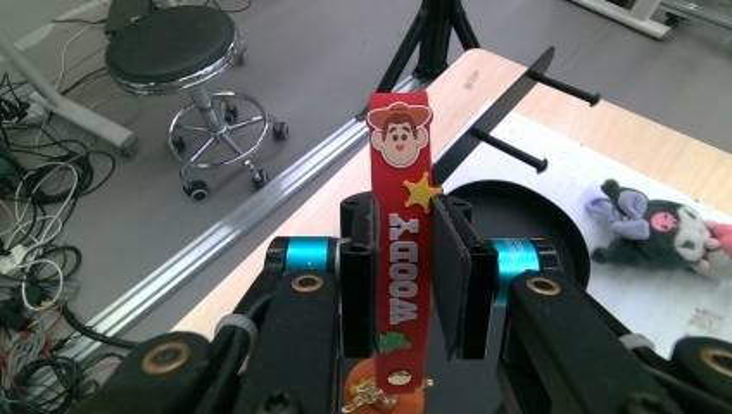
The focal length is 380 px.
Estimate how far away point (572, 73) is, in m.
1.52
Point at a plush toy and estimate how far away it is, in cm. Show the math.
Pixel: (667, 240)
Edges: (655, 268), (664, 201)
Size in pixels = √((664 - 655)² + (268 - 201)²) = 68 px
Real size ≈ 6.2 cm
Depth = focal length × real size / size in pixels = 380 × 6.2 / 68 = 34.6 cm
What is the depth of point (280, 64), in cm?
154.6
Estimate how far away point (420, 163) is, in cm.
10.0
